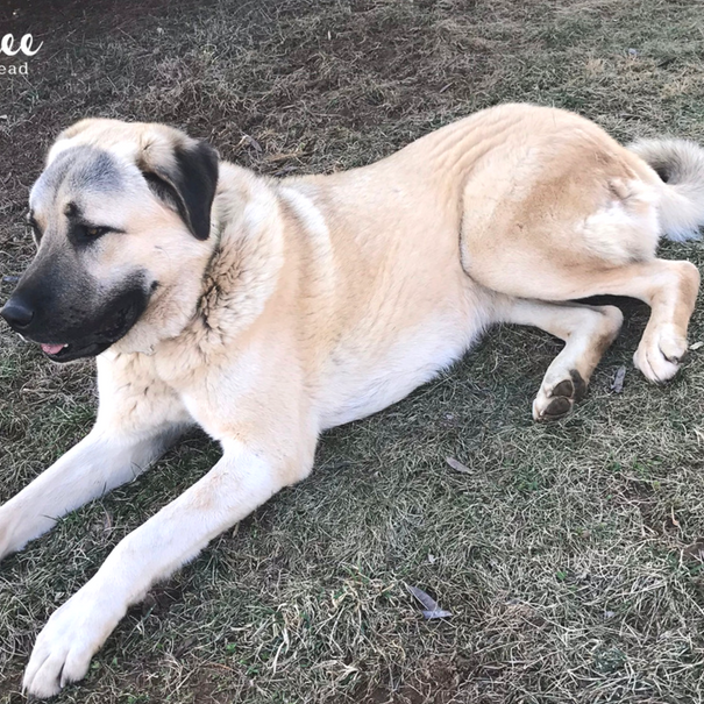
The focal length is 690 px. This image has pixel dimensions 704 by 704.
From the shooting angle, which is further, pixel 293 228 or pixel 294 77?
pixel 294 77

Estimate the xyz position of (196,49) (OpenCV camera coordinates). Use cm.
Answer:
(-127, -246, 554)

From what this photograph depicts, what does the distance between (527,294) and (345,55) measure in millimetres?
3063

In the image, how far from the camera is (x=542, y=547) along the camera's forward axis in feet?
8.14

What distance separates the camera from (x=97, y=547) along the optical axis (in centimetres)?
265

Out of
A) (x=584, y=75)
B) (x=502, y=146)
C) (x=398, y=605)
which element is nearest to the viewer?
(x=398, y=605)

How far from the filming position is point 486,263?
3.31 m

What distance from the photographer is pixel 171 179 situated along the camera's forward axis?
2516 millimetres

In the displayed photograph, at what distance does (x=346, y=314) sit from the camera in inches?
121

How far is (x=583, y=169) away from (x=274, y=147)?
90.6 inches

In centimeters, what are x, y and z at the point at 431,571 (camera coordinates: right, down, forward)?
(27, 77, 246)

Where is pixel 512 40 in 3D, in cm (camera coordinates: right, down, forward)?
(124, -241, 541)

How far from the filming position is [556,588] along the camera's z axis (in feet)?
7.66

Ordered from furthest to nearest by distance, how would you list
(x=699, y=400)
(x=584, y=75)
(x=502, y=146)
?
(x=584, y=75)
(x=502, y=146)
(x=699, y=400)

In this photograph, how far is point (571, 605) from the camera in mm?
2280

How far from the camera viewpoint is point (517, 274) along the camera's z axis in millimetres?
3259

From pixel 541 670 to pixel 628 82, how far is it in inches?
164

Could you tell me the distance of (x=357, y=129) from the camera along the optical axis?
15.8 feet

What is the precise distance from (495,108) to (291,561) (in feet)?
8.39

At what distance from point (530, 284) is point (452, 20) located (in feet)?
11.0

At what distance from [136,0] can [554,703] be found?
21.1ft

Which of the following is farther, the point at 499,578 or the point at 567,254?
the point at 567,254
